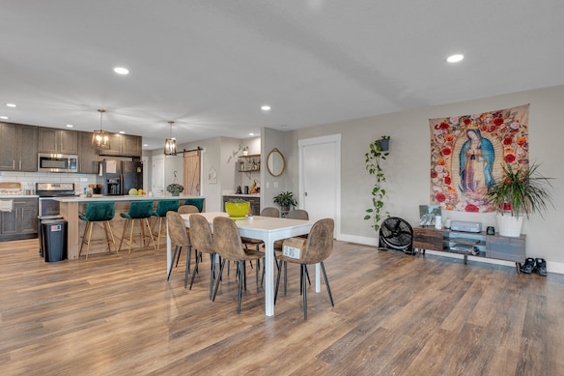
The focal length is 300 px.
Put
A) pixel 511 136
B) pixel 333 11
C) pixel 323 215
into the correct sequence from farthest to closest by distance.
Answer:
pixel 323 215, pixel 511 136, pixel 333 11

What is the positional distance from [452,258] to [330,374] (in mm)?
3784

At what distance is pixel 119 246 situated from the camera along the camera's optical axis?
5.12 meters

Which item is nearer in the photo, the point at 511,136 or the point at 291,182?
the point at 511,136

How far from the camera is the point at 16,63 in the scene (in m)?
3.16

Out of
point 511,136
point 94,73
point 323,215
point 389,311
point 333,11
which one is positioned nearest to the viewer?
point 333,11

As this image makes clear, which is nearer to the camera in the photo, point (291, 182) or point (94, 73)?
point (94, 73)

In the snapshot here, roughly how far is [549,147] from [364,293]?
3.30 m

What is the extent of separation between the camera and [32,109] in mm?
5102

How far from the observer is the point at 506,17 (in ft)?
7.85

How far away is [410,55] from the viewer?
10.1 ft

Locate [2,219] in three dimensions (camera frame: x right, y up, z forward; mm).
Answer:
(-5548, -630, 5890)

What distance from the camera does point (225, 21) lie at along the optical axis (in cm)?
243

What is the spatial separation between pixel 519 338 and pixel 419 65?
2.73 metres

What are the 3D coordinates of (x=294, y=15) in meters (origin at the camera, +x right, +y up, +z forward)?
(0.10, 1.37, 2.35)

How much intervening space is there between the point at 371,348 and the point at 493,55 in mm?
3104

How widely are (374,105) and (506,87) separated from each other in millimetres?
1777

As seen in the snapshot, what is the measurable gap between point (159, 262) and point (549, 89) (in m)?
5.96

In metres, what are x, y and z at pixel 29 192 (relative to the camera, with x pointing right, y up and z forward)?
(-5.67, -0.11, 6.65)

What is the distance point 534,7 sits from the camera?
2.25m

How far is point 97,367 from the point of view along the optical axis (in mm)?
1884

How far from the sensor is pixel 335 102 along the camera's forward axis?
15.9ft

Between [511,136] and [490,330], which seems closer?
[490,330]
